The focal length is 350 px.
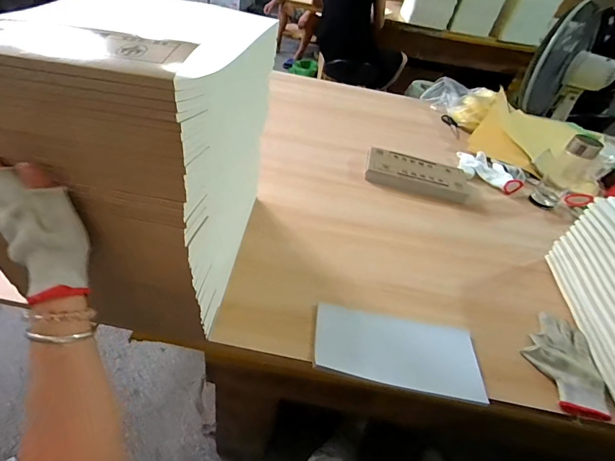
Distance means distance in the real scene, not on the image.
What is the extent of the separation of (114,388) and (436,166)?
1247 millimetres

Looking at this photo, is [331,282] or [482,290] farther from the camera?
[482,290]

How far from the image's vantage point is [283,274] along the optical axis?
0.65 meters

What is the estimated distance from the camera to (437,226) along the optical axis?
0.84 metres

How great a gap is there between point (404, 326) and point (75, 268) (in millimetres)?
495

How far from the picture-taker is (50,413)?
0.991 ft

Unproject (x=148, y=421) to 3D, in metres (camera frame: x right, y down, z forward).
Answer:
(-0.519, 0.620, 1.116)

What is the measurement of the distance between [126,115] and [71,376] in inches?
9.61

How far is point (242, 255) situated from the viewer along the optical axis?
669 mm

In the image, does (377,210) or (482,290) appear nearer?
(482,290)

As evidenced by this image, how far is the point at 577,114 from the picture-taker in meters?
2.11

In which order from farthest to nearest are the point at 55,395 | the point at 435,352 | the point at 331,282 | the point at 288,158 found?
the point at 288,158 → the point at 331,282 → the point at 435,352 → the point at 55,395

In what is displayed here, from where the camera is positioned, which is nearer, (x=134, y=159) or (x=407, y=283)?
(x=134, y=159)

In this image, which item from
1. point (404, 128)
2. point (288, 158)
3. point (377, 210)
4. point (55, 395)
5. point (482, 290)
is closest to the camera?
point (55, 395)

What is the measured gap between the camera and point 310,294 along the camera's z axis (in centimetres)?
62.4

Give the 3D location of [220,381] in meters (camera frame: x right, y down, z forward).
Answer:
(-0.190, 0.329, 0.758)

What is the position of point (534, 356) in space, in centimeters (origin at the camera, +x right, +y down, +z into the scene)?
(37.4, 20.9, 60.6)

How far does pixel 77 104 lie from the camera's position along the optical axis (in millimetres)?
281

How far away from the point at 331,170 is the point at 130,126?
0.71 meters

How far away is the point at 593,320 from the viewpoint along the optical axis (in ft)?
2.12

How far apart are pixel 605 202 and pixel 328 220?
1.715ft

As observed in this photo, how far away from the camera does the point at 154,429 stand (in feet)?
3.62

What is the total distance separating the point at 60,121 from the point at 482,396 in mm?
632
